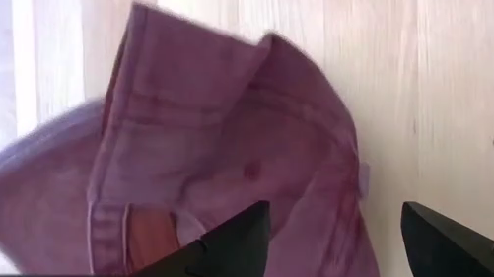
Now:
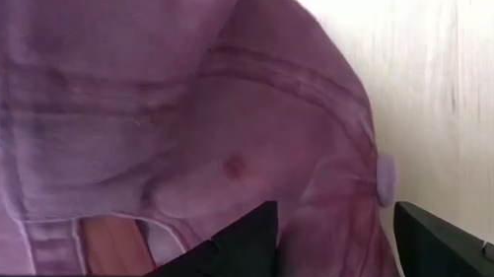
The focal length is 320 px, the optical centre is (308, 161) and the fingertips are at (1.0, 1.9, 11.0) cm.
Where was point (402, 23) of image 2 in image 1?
[380, 72]
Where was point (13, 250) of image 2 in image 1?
[76, 228]
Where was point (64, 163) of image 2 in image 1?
[141, 160]
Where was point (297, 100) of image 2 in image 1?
[302, 123]
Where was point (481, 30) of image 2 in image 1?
[434, 78]
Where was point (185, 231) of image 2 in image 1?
[208, 218]
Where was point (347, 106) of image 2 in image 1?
[339, 129]
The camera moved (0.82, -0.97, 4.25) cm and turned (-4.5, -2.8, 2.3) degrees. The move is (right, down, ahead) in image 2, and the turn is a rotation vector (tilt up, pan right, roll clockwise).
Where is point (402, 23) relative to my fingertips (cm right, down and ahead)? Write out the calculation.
Match in image 1: (380, 72)
Lens distortion: small
Corrected for the turn = (380, 72) rotated by (4.5, 2.8, -2.3) degrees = (394, 40)
Disparity in y = 40 - 23 = 17 px
Pixels from centre = 40 - 161 = -121 px
Depth = (focal length * move down - pixels from centre * move ahead) / disparity = (320 * (-0.97) - (-121) * 4.25) / 17 = (-310.4 - (-514.25)) / 17 = 203.85 / 17 = 12.0 cm
Right of the camera = (x - centre x) * depth / focal length = (402 - 308) * 12.0 / 320 = 3.5 cm
Down from the camera = (y - centre y) * depth / focal length = (23 - 161) * 12.0 / 320 = -5.2 cm
Offset = (right, down, depth) - fingertips = (3.5, -5.2, 12.0) - (1.0, 1.9, 11.0) = (2.5, -7.1, 1.0) cm
Between the fingers? no
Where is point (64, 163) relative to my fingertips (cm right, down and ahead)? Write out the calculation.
Match in image 1: (141, 160)
Lens distortion: small
Corrected for the turn = (141, 160) rotated by (4.5, 2.8, -2.3) degrees = (160, 141)
Disparity in x = 160 - 64 = 96 px
Pixels from centre = 160 - 308 = -148 px
Depth = (focal length * move right - pixels from centre * move ahead) / disparity = (320 * 0.82 - (-148) * 4.25) / 96 = (262.4 - (-629)) / 96 = 891.4 / 96 = 9.3 cm
Right of the camera = (x - centre x) * depth / focal length = (64 - 308) * 9.3 / 320 = -7.1 cm
Down from the camera = (y - centre y) * depth / focal length = (163 - 161) * 9.3 / 320 = 0.1 cm
Offset = (right, down, depth) - fingertips = (-7.1, 0.1, 9.3) - (1.0, 1.9, 11.0) = (-8.1, -1.8, -1.7) cm
Between the fingers? no
